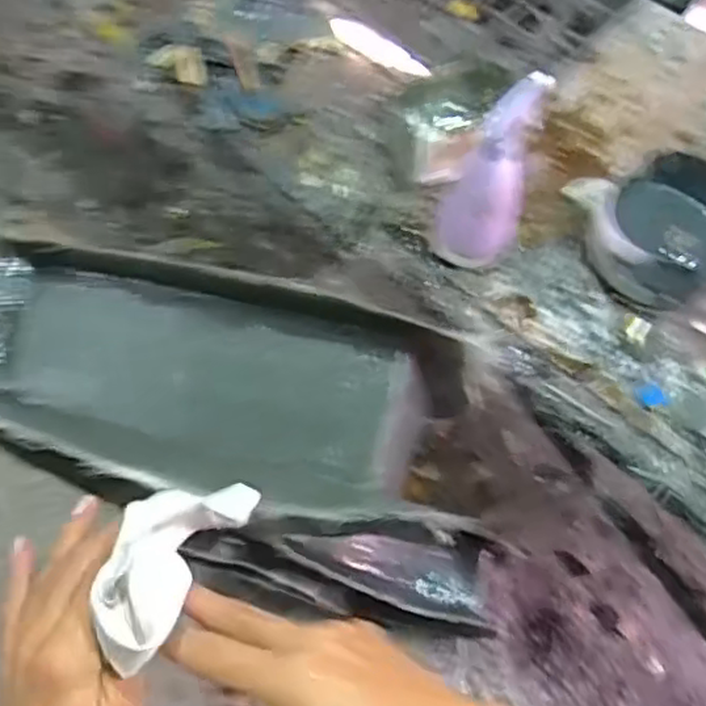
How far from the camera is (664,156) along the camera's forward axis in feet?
2.64

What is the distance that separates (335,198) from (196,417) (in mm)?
342

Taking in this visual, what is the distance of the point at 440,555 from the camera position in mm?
1228

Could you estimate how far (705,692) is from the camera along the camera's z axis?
129.1 centimetres

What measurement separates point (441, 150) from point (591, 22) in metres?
0.40

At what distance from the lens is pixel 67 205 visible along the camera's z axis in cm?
174.9

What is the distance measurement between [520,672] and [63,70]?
1.74 m

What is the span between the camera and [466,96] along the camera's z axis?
90.5 cm

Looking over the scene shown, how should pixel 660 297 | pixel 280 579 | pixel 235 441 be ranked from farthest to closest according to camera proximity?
pixel 280 579 > pixel 660 297 > pixel 235 441

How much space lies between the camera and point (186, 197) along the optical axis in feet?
5.51

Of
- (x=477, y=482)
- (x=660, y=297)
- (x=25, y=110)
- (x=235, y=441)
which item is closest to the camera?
(x=235, y=441)

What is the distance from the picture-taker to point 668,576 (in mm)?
801

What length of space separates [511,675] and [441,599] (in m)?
0.25

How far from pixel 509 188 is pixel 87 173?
1.28 m

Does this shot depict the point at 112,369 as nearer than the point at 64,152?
Yes

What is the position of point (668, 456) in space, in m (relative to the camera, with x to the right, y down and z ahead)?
(0.322, 0.105, 0.733)

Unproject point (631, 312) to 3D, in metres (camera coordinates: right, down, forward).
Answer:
(0.310, -0.044, 0.796)

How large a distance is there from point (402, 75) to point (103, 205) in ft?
3.30

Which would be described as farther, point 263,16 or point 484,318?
point 263,16

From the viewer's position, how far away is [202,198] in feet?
5.46

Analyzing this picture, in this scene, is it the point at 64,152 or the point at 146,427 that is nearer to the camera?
the point at 146,427

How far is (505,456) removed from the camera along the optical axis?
1505 millimetres

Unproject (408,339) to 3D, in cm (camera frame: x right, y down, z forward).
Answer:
(4.6, -1.1, 60.0)
